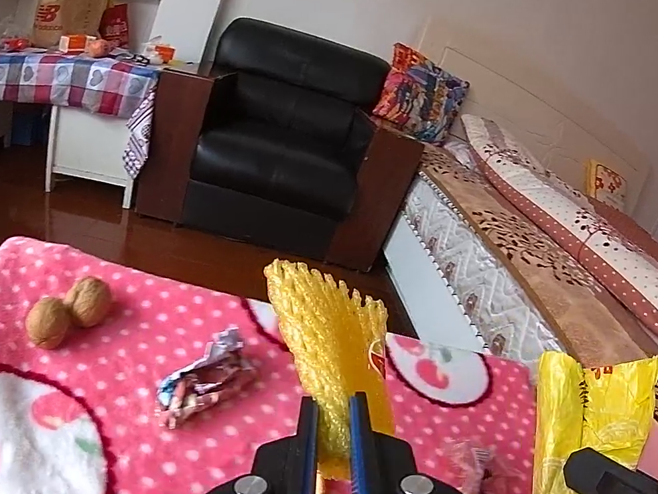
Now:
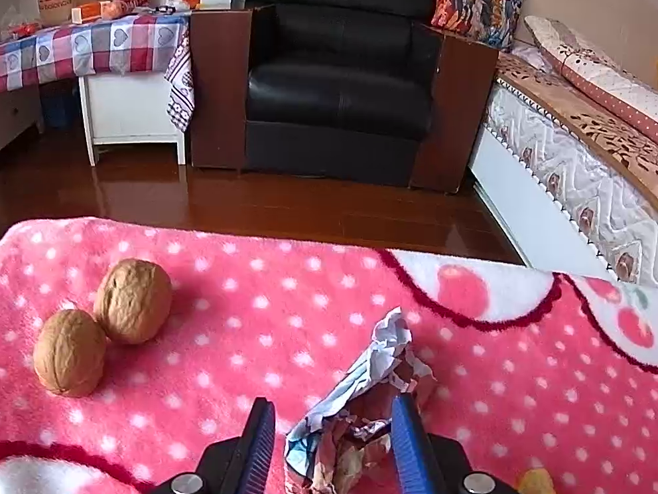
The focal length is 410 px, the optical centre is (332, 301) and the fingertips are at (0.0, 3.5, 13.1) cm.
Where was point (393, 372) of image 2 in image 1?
[224, 360]
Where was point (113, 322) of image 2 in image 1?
[76, 310]
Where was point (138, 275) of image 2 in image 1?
[96, 286]
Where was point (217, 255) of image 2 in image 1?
[141, 285]
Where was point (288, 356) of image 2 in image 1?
[172, 349]
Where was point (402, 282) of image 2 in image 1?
[250, 319]
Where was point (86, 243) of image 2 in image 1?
[63, 261]
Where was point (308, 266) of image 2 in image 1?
[194, 300]
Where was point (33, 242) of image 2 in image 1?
[27, 252]
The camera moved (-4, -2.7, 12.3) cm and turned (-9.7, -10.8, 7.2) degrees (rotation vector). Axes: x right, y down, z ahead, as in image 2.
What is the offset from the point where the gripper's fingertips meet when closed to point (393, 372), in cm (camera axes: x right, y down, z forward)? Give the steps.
Match in image 1: (224, 360)
Lens distortion: small
Corrected for the turn = (224, 360) rotated by (9.7, 10.8, -7.2) degrees = (308, 297)
Shift in x = 308 - 393 = -85 px
Pixels from centre = 308 - 332 = -24 px
Depth = (focal length · move right - pixels from centre · move ahead) / shift = (410 · (-4) - (-24) · 12.3) / (-85) = (-1640 - (-295.2)) / (-85) = -1344.8 / (-85) = 15.8 cm
Right of the camera = (x - centre x) · depth / focal length = (393 - 332) · 15.8 / 410 = 2.4 cm
Down from the camera = (y - centre y) · depth / focal length = (372 - 301) · 15.8 / 410 = 2.7 cm
From the fingertips = (right, down, depth) - fingertips = (2.4, 2.7, 15.8) - (0.0, 3.5, 13.1) = (2.4, -0.8, 2.7) cm
Would closing now pinch that exact spot? no
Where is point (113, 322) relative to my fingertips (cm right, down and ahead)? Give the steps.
Match in image 1: (76, 310)
Lens distortion: too large to triangulate
Estimated depth ≈ 15.0 cm
Right of the camera ≈ -9.0 cm
Down from the camera ≈ 0.8 cm
From the fingertips = (right, down, depth) - fingertips = (-9.0, 0.8, 15.0) - (0.0, 3.5, 13.1) = (-9.0, -2.7, 1.9) cm
Would closing now pinch that exact spot? no
